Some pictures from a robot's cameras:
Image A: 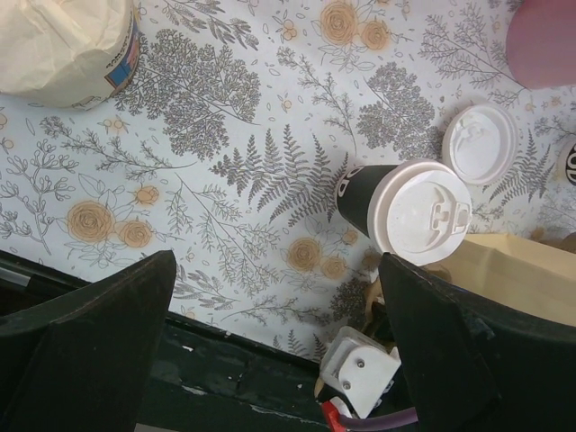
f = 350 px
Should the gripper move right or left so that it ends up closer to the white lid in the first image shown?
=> right
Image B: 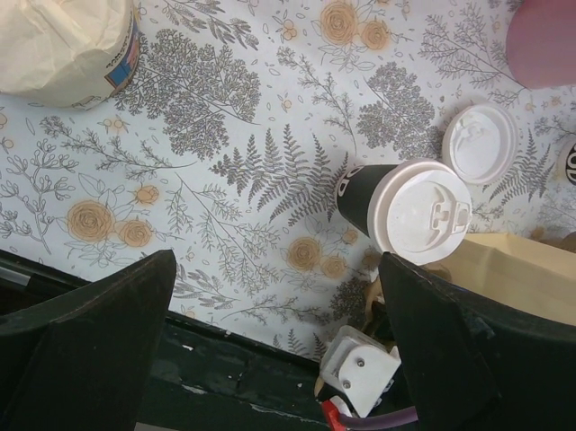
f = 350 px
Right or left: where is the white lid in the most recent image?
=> right
